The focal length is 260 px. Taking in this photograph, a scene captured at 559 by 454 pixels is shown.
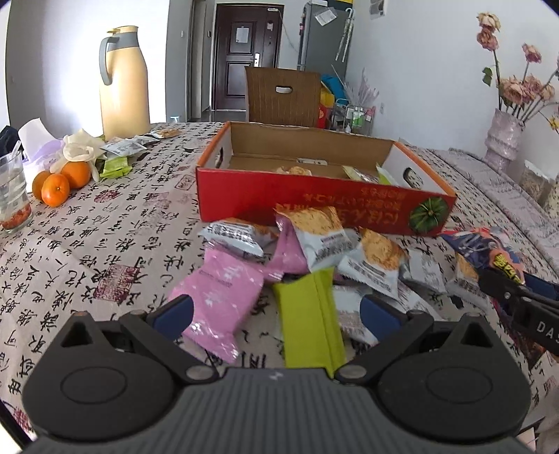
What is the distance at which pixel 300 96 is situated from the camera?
1.183 metres

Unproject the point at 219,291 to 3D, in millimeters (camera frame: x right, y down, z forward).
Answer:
(-45, 45, 197)

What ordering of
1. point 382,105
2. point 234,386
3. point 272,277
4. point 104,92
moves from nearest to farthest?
point 234,386 < point 272,277 < point 104,92 < point 382,105

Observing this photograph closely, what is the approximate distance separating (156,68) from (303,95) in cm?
196.1

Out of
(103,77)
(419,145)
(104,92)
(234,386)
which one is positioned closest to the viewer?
(234,386)

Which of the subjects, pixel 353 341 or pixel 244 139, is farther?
pixel 244 139

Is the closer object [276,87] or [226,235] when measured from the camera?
[226,235]

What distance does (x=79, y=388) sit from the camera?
0.040 m

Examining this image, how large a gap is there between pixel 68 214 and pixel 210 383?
0.381 metres

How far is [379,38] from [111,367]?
255.9 centimetres

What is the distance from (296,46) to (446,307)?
491.7 centimetres

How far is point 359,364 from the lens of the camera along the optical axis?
62mm

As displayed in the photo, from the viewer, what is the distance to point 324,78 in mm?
2463

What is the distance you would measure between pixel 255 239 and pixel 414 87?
169.1 cm

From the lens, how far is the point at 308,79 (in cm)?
116.5

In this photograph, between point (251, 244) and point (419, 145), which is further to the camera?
point (419, 145)

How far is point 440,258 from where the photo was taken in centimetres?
29.2

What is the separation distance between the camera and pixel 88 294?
0.198 m

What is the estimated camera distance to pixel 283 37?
12.083 ft

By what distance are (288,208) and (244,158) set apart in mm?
232

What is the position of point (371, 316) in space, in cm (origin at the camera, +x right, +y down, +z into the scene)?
(4.8, 4.3, 12.3)

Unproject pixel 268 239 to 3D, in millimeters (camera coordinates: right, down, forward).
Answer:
(-9, 7, 274)

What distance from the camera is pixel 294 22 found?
3493 mm
